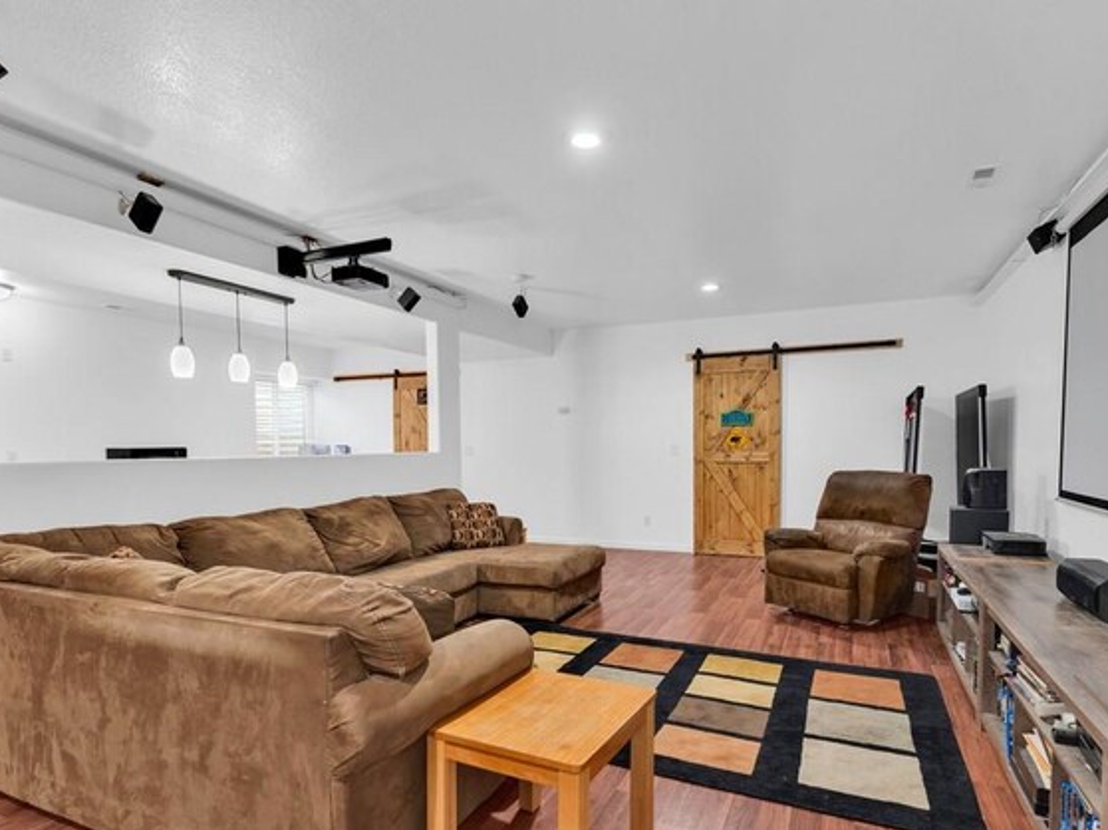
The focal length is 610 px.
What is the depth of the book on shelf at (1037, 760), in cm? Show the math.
Opposite edges: (1025, 733), (1050, 787)
Physical span ≈ 20.0 cm
Span in pixels = √((1050 − 1025)² + (787 − 733)²) = 60 px
Depth = focal length × physical span / span in pixels = 610 × 20.0 / 60 = 203.3 cm
